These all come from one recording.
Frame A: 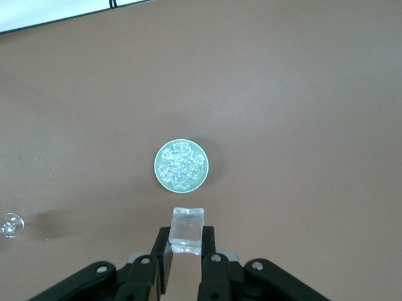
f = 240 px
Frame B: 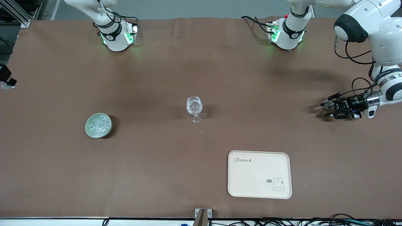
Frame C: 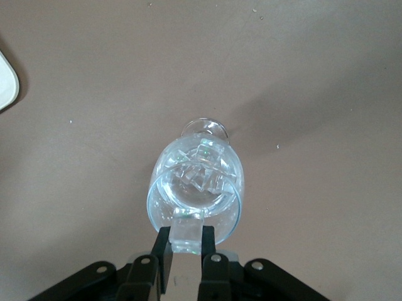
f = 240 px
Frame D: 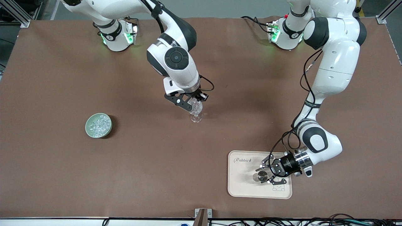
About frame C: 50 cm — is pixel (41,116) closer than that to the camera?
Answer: yes
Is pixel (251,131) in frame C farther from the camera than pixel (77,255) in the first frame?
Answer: no
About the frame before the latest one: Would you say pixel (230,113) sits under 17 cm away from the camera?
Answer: no
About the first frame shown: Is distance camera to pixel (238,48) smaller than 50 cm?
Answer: no
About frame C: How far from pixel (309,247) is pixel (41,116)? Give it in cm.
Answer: about 45.6 cm
